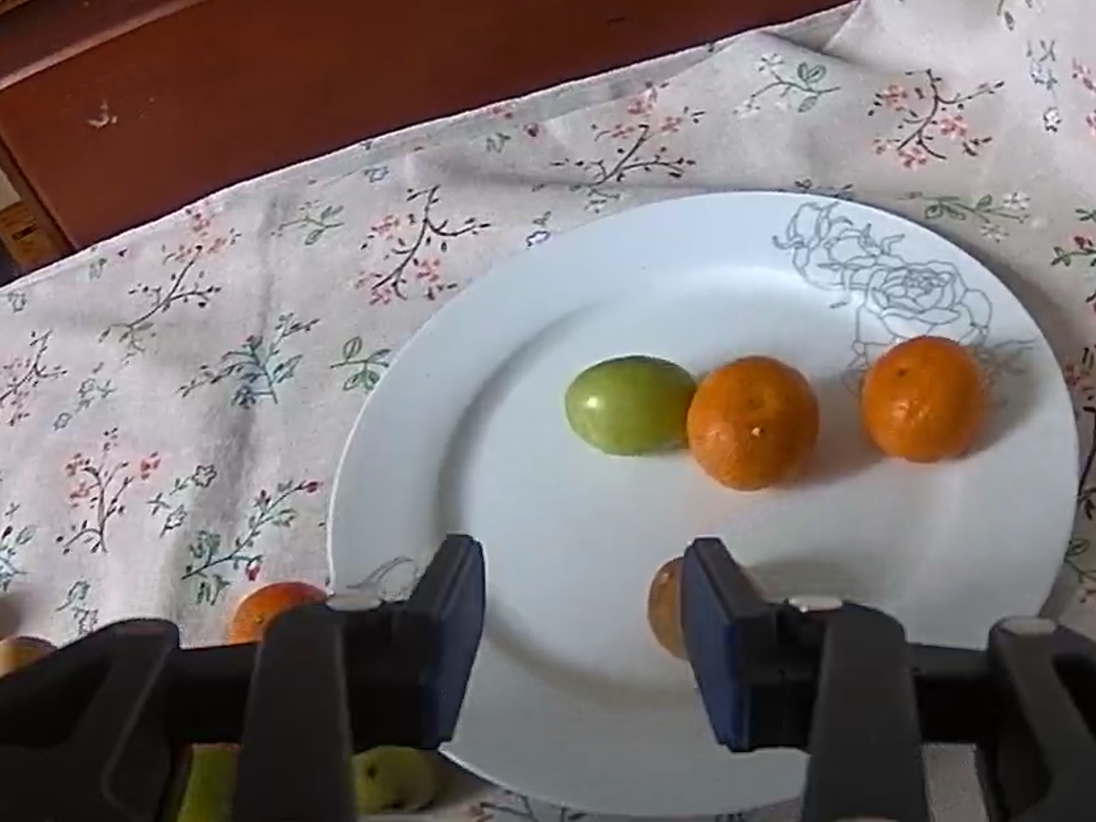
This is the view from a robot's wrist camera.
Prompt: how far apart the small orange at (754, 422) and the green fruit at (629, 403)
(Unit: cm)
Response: 3.7

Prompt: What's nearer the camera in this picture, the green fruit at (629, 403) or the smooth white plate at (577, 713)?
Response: smooth white plate

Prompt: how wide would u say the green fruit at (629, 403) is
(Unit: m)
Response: 0.034

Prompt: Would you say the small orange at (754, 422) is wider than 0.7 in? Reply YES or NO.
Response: YES

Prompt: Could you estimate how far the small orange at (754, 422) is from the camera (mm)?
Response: 240

